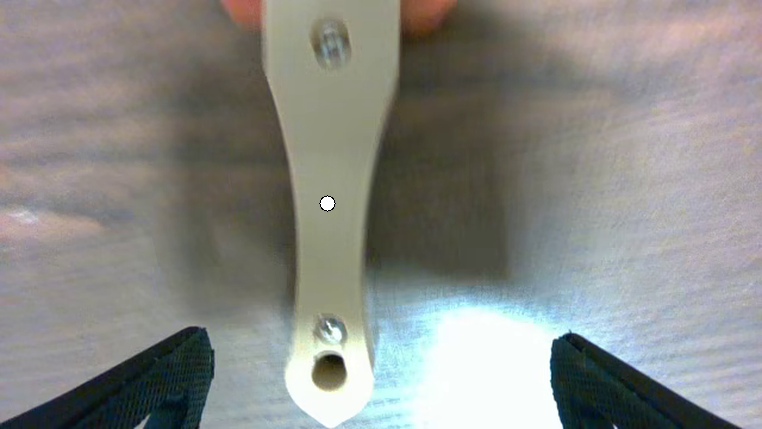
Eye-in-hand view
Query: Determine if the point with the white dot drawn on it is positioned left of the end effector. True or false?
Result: True
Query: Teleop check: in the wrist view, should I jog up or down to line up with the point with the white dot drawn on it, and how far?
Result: Target offset 30 mm up.
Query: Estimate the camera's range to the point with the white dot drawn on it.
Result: About 102 mm.
